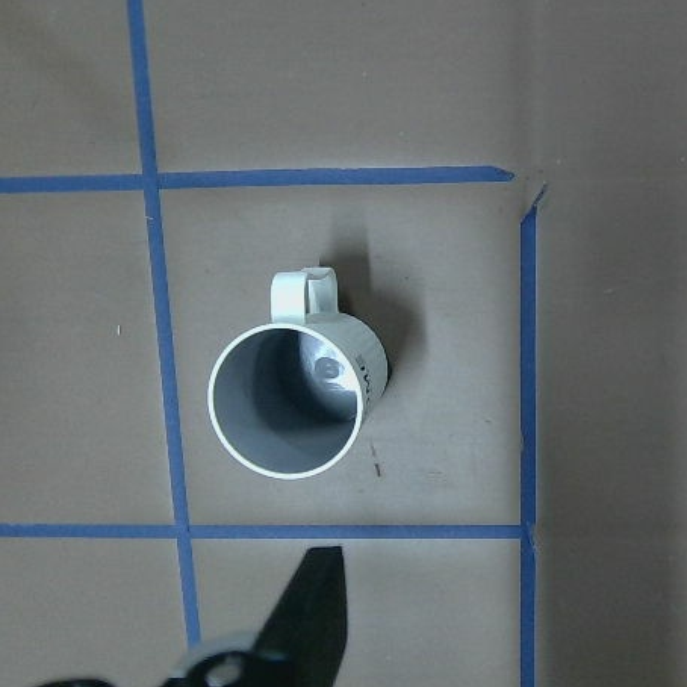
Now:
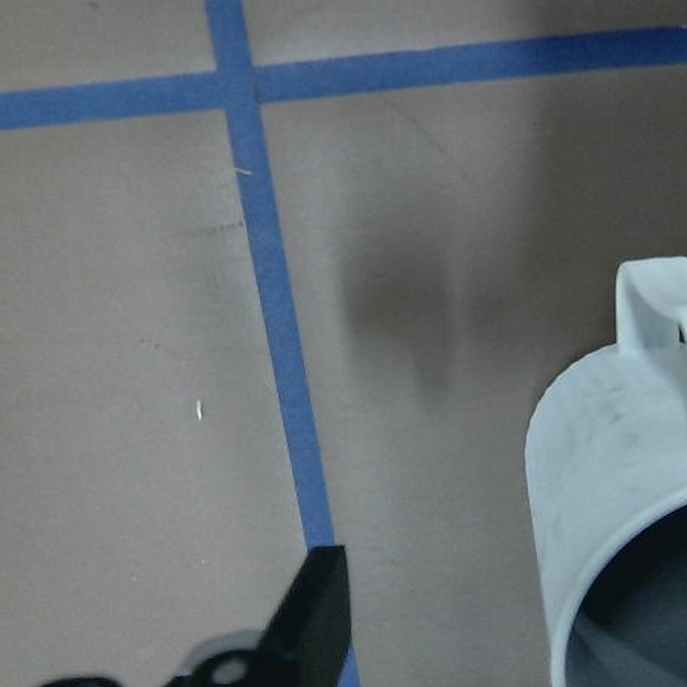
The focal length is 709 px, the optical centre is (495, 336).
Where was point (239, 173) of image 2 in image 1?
[148, 218]
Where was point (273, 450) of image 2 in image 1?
[151, 354]
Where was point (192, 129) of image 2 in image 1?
[130, 197]
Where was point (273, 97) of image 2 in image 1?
[166, 186]
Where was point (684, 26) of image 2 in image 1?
[345, 169]
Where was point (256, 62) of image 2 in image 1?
[159, 171]
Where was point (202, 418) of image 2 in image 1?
[119, 334]
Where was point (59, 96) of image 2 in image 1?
[75, 179]
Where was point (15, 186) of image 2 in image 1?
[50, 216]
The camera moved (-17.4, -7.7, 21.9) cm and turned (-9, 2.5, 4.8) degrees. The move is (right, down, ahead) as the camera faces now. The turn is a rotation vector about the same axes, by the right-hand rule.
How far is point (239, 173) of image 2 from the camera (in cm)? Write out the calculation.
In image 1: (148, 218)
Lens distortion: small
Corrected for the turn = (148, 218) rotated by (9, -2.5, -4.8) degrees = (81, 129)
Shift in x = 81 - 239 = -158 px
Pixels from centre = 81 - 495 = -414 px
Depth = (focal length * move right - pixels from centre * move ahead) / shift = (709 * (-17.4) - (-414) * 21.9) / (-158) = (-12336.6 - (-9066.6)) / (-158) = -3270 / (-158) = 20.7 cm
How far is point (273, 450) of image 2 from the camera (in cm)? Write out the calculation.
In image 1: (151, 354)
Lens distortion: small
Corrected for the turn = (151, 354) rotated by (9, -2.5, -4.8) degrees = (108, 272)
Shift in y = 272 - 450 = -178 px
Pixels from centre = 272 - 336 = -64 px
Depth = (focal length * move down - pixels from centre * move ahead) / shift = (709 * (-7.7) - (-64) * 21.9) / (-178) = (-5459.3 - (-1401.6)) / (-178) = -4057.7 / (-178) = 22.8 cm
